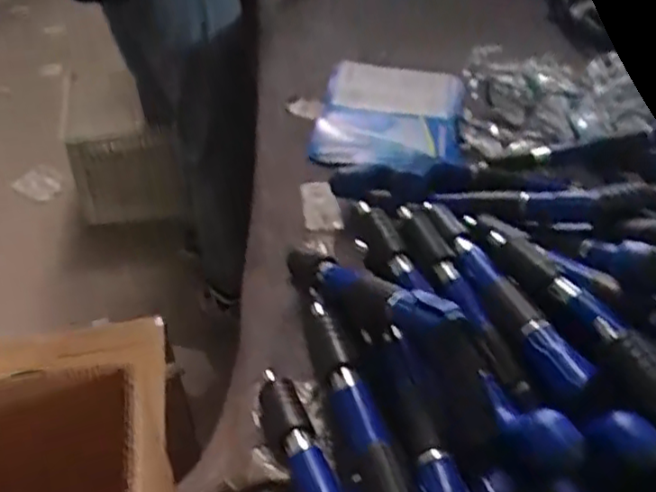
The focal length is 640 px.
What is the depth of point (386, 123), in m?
0.917
